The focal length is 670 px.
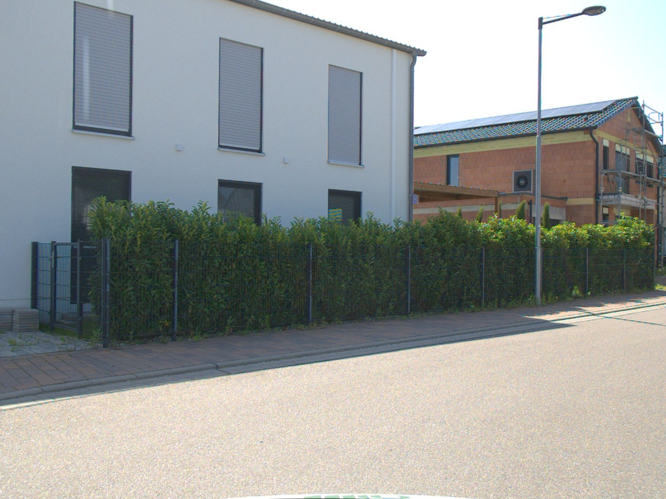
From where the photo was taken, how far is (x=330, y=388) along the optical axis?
6.97 m

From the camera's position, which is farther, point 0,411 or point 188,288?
point 188,288

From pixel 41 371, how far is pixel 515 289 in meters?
11.4

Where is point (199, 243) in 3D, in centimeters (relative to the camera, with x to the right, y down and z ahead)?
(-194, -8, 970)

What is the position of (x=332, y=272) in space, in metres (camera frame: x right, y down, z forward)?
(-0.01, 0.38, 11.66)

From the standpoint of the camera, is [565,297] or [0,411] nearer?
[0,411]

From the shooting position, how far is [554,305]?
15.4 metres

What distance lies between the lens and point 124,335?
9166mm

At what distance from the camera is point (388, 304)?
12.7 m

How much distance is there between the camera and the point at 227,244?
10.0 metres

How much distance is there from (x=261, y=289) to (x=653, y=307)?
10.4 metres

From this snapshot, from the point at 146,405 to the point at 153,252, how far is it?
342 centimetres

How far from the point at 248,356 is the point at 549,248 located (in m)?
11.1

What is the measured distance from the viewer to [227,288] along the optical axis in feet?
33.3

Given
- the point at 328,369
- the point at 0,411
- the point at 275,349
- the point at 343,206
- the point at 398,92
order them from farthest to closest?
the point at 398,92 > the point at 343,206 > the point at 275,349 > the point at 328,369 > the point at 0,411

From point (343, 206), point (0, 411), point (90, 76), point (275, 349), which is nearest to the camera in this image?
point (0, 411)

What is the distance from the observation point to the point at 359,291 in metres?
12.0

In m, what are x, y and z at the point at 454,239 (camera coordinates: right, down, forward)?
(2.49, -0.20, 13.88)

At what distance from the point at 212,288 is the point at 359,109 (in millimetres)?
7297

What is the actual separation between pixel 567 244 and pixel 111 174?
458 inches

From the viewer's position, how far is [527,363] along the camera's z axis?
8606mm

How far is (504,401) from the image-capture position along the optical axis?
660 cm

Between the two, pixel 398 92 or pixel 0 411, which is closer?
pixel 0 411
